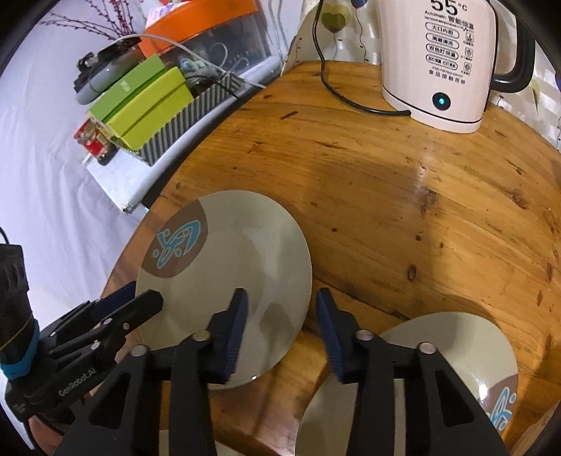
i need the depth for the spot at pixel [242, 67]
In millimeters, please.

364

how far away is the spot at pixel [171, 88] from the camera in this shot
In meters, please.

0.263

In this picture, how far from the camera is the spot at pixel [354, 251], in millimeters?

140

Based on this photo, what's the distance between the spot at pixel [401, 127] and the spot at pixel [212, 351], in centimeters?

24.5

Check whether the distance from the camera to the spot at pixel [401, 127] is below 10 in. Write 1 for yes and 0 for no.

1

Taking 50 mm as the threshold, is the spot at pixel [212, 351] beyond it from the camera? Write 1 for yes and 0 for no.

1

